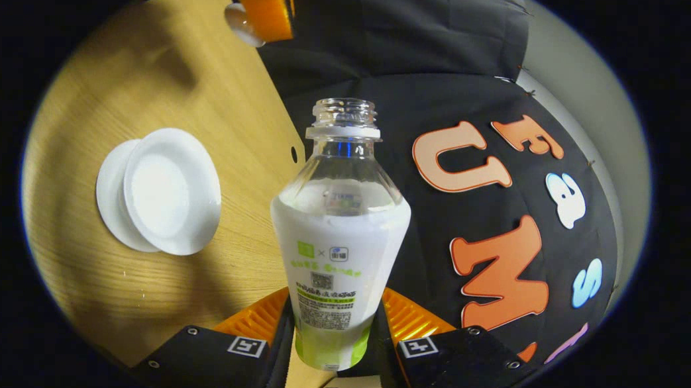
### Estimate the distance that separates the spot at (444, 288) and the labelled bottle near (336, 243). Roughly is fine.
52 centimetres

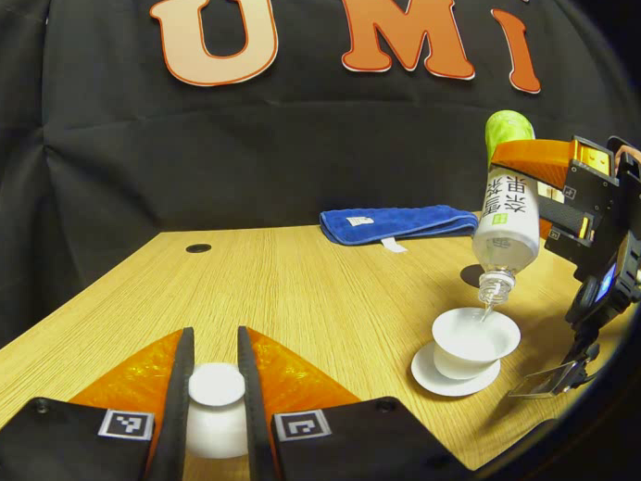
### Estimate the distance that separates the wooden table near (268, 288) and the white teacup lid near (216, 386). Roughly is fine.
36 centimetres

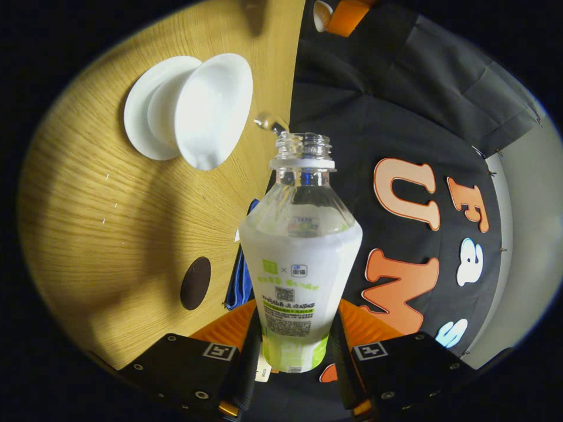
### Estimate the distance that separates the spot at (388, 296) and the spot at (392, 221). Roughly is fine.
28 centimetres

